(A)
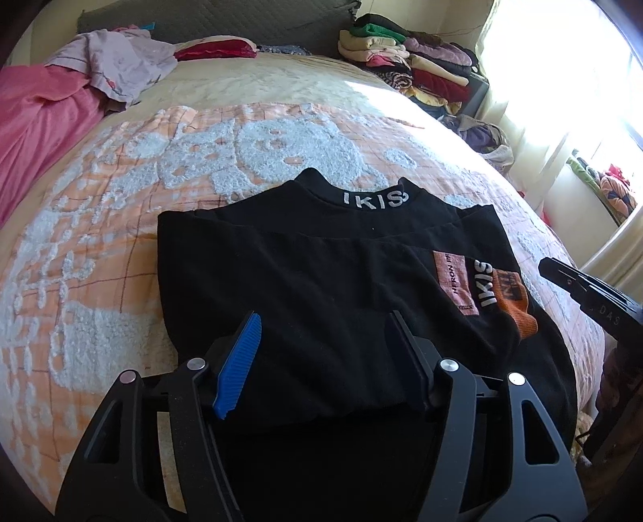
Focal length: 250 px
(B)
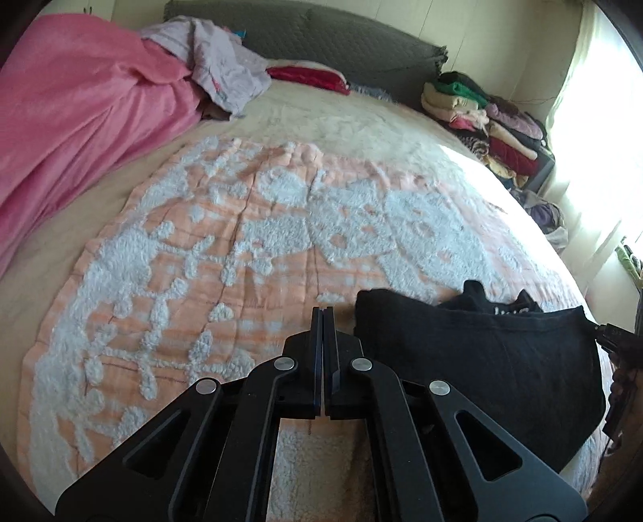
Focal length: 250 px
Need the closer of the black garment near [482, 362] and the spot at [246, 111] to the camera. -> the black garment near [482, 362]
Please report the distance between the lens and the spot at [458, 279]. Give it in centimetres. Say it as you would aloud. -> twenty-seven centimetres
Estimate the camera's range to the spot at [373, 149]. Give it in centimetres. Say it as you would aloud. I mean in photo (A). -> thirty-eight centimetres
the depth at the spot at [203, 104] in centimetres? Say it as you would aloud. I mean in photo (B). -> forty-two centimetres
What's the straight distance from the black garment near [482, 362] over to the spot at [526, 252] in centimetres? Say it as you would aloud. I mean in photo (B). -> thirty-nine centimetres
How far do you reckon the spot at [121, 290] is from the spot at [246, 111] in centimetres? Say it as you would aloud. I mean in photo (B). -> fifty-four centimetres
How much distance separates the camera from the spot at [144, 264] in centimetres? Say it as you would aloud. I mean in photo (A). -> sixteen centimetres
